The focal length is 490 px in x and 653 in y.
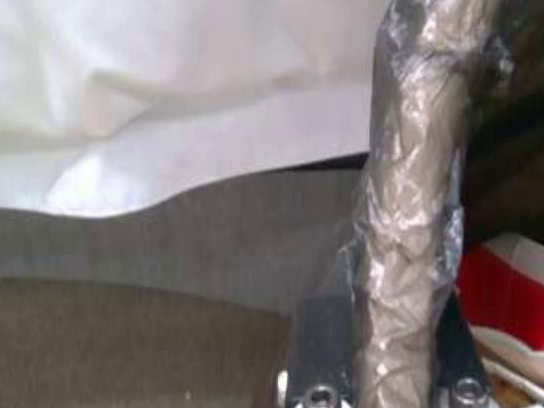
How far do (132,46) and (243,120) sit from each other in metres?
0.065

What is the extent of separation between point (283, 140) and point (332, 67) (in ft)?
0.144

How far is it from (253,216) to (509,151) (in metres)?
0.267

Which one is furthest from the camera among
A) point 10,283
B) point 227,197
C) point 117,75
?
point 10,283

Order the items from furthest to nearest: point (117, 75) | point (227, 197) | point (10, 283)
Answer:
1. point (10, 283)
2. point (227, 197)
3. point (117, 75)

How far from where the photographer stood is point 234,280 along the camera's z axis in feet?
1.668

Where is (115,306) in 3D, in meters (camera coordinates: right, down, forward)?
(-0.163, 0.082, 0.527)

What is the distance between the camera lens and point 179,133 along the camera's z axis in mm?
262

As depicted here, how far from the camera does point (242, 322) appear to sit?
0.519 m

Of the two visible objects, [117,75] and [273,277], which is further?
[273,277]

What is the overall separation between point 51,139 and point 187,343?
28.4 centimetres

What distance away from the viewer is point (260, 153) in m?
0.275

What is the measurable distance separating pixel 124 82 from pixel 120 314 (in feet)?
1.093

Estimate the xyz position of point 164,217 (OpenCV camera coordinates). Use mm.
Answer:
(-98, 11, 467)

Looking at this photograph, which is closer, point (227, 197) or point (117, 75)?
point (117, 75)

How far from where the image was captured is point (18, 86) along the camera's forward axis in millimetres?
234

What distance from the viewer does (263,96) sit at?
0.831ft

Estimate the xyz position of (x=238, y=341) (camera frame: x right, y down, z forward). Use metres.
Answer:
(-0.034, 0.108, 0.507)

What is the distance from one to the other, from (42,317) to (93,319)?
0.165 ft

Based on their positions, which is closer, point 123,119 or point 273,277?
point 123,119

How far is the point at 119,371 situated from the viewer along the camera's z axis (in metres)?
0.490

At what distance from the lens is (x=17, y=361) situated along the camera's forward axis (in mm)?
494

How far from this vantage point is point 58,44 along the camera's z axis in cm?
21.9
